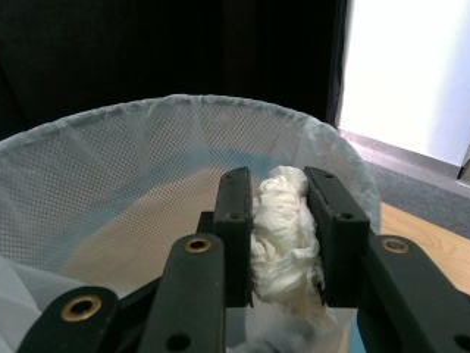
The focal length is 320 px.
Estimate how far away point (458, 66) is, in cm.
142.2
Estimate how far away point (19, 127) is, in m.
1.049
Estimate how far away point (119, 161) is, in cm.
27.0
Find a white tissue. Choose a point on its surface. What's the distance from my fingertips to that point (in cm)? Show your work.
Where the fingertips would meet: at (274, 194), depth ≈ 11.2 cm
White tissue: at (287, 277), depth ≈ 8.1 cm
Ahead = object depth - fingertip depth = 8.1 - 11.2 = -3.1 cm
Right of the fingertips ≈ 0.1 cm
Down from the fingertips ≈ 1.9 cm
Total distance = sqrt(ahead^2 + right^2 + down^2) = sqrt((-3.1)^2 + 0.1^2 + 1.9^2) = 3.6 cm
